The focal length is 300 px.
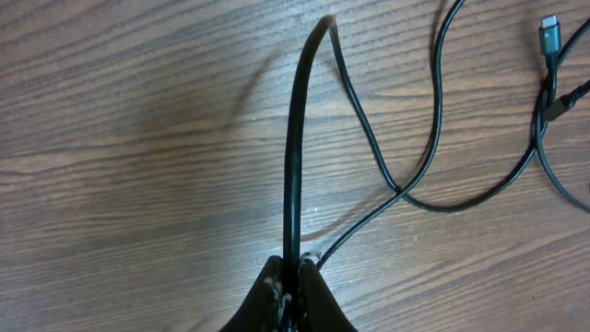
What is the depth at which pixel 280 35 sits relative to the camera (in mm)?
203

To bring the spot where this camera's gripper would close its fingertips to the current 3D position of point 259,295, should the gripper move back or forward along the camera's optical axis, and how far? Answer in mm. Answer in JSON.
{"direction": "back", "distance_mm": 27}

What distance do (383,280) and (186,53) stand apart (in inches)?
9.74

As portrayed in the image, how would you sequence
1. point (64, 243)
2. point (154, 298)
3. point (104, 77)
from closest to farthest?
point (104, 77)
point (64, 243)
point (154, 298)

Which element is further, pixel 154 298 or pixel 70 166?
pixel 154 298

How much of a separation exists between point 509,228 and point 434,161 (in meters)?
0.110

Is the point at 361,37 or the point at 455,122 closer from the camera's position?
the point at 361,37

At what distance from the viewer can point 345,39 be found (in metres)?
0.209

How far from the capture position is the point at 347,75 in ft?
0.701

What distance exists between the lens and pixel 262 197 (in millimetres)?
232

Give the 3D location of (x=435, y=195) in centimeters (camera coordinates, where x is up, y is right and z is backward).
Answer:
(-2.4, 11.9, -25.5)

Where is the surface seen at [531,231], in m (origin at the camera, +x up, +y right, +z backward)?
(-0.061, 0.225, -0.283)

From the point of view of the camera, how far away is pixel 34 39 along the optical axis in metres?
0.182

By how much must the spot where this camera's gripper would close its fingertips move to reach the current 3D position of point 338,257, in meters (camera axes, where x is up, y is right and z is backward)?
(-0.045, 0.038, -0.163)

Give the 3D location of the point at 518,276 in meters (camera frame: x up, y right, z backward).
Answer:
(-0.110, 0.223, -0.297)

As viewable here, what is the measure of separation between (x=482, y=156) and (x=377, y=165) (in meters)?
0.094

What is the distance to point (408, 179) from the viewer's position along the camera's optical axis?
0.811 ft

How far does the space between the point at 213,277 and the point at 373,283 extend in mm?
142

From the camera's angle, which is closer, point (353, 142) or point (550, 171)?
point (353, 142)

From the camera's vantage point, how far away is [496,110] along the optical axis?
0.794 ft

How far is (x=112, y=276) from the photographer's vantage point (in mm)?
232

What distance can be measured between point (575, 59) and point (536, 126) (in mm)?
59

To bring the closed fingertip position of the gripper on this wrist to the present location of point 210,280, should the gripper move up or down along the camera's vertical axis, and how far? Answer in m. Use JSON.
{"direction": "down", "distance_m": 0.060}

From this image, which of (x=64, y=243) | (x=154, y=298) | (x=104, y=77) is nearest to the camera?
(x=104, y=77)

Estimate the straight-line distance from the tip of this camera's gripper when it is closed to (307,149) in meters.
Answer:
0.140

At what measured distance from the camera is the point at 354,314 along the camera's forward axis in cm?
27.9

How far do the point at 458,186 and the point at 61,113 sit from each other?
1.002 ft
